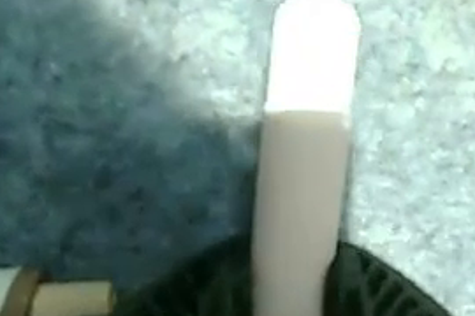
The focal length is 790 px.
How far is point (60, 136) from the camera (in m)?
0.112
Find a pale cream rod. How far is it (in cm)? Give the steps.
Position in the image: (310, 99)
Edge pixels: (252, 261), (327, 268)
Size in pixels = √((327 - 252)² + (268 - 261)²) = 75 px
Real size ≈ 1.1 cm
Depth = focal length · real size / size in pixels = 790 · 1.1 / 75 = 11.6 cm
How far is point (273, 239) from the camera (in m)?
0.111
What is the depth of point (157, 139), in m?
0.113
